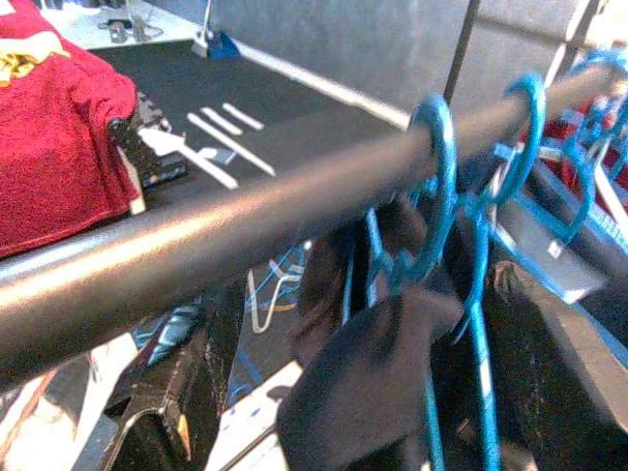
Distance (the point at x=92, y=448, the point at x=375, y=421) (m)	0.08
which nearer the point at x=40, y=158 or the point at x=618, y=450	point at x=618, y=450
depth at the point at x=398, y=163 (m)	0.13
the point at x=375, y=421 vs the point at x=547, y=370 depth delta (m)	0.04
the point at x=92, y=448 camera distance (m)	0.07
